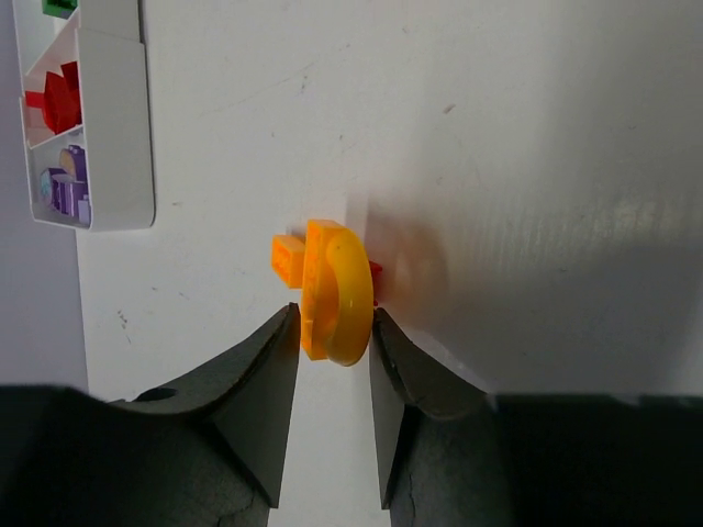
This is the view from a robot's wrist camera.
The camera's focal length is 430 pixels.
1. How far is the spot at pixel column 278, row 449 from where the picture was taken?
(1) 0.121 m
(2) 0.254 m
1
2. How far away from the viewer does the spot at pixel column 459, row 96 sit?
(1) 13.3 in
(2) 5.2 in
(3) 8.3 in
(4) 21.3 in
2
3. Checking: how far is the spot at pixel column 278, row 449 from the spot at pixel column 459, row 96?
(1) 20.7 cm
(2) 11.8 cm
2
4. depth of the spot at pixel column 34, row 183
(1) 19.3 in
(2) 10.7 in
1
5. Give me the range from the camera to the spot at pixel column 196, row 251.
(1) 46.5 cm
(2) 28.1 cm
2
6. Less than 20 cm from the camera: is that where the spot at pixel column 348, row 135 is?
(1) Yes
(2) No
1
